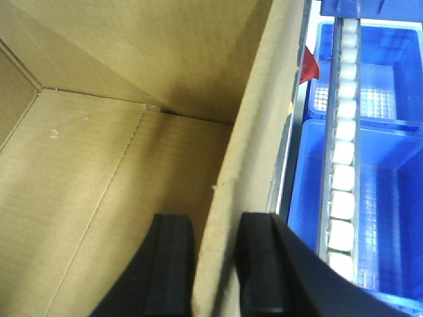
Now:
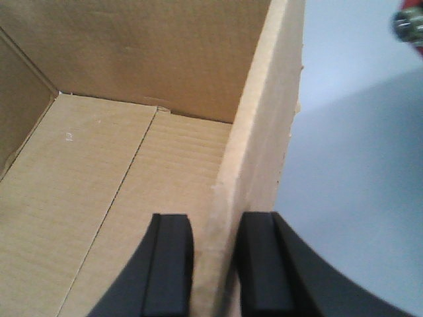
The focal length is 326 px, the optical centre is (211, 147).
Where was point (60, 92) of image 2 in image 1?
[44, 88]
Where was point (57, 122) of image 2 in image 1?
[41, 120]
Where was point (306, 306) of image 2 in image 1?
on the gripper
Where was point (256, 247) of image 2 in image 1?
on the gripper
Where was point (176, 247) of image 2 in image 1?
on the gripper
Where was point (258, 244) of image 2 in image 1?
on the gripper
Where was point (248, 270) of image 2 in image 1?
on the gripper
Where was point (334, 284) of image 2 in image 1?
on the gripper
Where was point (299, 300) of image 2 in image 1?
on the gripper
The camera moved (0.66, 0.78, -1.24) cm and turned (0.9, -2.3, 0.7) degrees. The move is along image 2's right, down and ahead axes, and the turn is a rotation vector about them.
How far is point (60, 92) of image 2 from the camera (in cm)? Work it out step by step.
Match in image 1: (44, 88)
Lens distortion: small
With the camera's turn undone = (44, 88) rotated by (-0.9, 2.3, -0.7) degrees = (60, 96)
Parallax in y = 96 − 92 = 4 px, too small to triangulate
Depth by eye ≈ 40.7 cm
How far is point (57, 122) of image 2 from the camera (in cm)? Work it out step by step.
Match in image 1: (41, 120)
Lens distortion: small
With the camera's turn undone = (41, 120) rotated by (-0.9, 2.3, -0.7) degrees = (57, 128)
Parallax in y = 128 − 122 = 6 px, too small to triangulate
Depth by eye ≈ 38.6 cm
